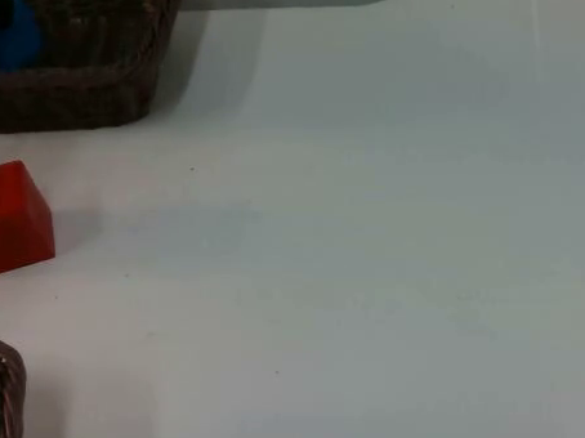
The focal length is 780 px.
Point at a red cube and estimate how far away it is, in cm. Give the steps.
Location: (16, 215)
Opposite edges: (24, 164), (24, 266)
Span in the image = 266 - 164 = 102 px
Physical span ≈ 6.8 cm
Distance from the camera = focal length · physical span / span in the image = 780 · 6.8 / 102 = 52.0 cm
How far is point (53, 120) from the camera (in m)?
0.610
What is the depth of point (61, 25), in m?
0.694
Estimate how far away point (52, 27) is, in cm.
69.3
